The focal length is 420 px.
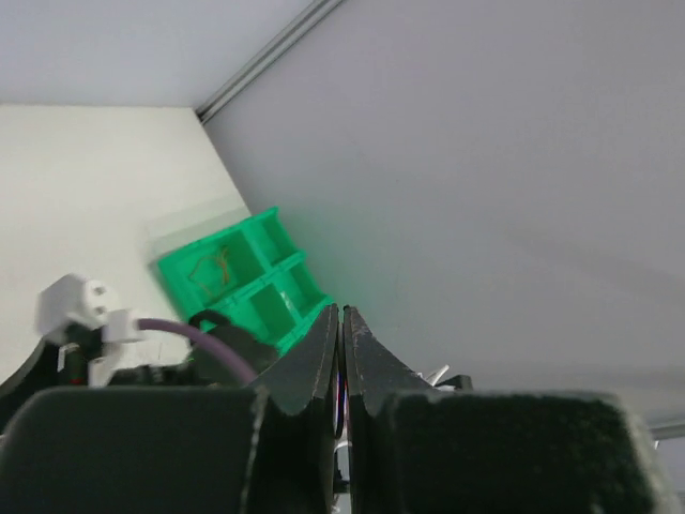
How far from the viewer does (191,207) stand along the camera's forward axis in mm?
836

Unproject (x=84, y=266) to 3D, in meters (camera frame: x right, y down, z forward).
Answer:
(-0.389, 0.004, 0.619)

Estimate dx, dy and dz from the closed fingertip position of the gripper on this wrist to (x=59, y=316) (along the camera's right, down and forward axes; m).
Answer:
(-0.171, 0.015, 0.102)

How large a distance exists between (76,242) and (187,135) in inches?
14.97

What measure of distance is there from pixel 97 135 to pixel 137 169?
3.22 inches

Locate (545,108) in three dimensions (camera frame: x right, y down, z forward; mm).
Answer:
(347, -269, 722)

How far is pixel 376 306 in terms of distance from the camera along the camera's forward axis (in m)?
0.982

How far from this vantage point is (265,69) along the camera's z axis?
0.910 meters

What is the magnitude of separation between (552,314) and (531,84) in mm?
431

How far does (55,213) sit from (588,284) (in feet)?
2.968

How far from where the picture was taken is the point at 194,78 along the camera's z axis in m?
0.840

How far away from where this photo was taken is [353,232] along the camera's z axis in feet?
3.108

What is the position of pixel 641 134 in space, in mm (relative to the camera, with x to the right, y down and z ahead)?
(483, -211, 677)

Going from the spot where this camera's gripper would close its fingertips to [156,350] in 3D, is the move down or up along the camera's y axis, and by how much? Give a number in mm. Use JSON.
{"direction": "down", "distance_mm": 120}

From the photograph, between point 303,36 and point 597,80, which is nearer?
point 597,80

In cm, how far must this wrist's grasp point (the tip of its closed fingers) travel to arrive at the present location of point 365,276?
82.0

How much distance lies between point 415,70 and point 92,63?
0.547 metres

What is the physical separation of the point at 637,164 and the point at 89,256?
2.914 ft

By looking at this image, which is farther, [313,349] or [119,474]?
[313,349]

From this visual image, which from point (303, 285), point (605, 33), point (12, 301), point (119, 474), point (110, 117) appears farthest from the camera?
point (303, 285)

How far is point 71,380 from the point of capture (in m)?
0.280

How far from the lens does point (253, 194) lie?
1.025m

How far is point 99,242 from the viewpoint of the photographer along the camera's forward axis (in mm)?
651

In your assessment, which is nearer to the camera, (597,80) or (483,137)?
(597,80)

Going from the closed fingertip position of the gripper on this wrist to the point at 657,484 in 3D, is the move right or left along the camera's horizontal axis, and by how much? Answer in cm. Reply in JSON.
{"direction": "right", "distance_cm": 2.4}

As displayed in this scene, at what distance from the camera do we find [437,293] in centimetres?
91.0

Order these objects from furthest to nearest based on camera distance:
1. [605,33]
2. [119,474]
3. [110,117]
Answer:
[110,117]
[605,33]
[119,474]
